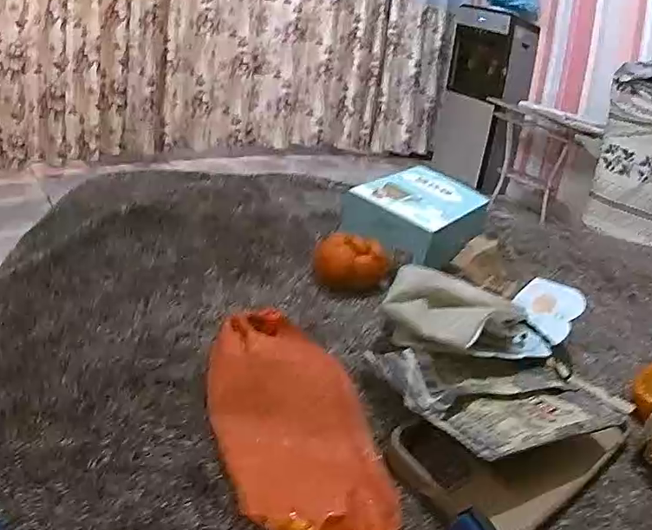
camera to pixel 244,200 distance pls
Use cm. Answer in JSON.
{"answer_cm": 43.8}
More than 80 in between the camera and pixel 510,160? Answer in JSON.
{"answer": true}
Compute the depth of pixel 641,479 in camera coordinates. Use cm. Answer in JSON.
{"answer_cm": 23.2}
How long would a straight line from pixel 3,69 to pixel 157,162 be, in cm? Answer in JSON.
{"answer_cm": 83.0}
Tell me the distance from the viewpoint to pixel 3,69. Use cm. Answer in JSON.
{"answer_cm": 178.6}
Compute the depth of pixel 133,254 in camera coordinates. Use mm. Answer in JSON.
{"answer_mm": 336}
